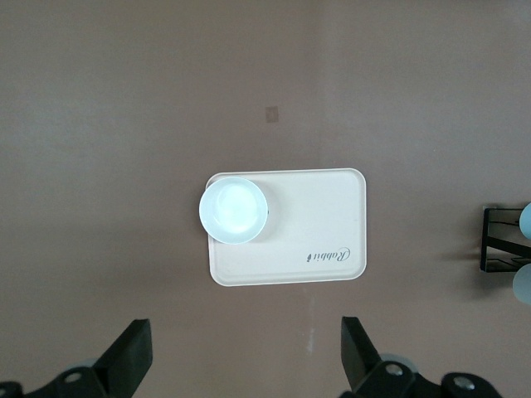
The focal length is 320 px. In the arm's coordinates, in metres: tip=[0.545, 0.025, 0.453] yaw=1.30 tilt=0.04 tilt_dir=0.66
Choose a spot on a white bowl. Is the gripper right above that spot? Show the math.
White bowl: pixel (233, 205)
Going straight down, the gripper lands at: (254, 209)
Error right in the image ~ -0.039 m
Error up in the image ~ 0.009 m
Image right, in the arm's axes = (cos(yaw), sin(yaw)) = (cos(1.30), sin(1.30)) = (0.267, 0.964)
Image up, in the arm's axes = (-sin(yaw), cos(yaw)) = (-0.964, 0.267)
Move = error right * image right + error up * image up = -0.039 * (0.267, 0.964) + 0.009 * (-0.964, 0.267) = (-0.019, -0.035) m
Goal = tip + move = (0.545, 0.025) + (-0.019, -0.035) = (0.526, -0.010) m
Distance to move = sqrt((-0.019)**2 + (-0.035)**2) = 0.040 m
Lined up (within 0.02 m)? 0.040 >= 0.02, so no
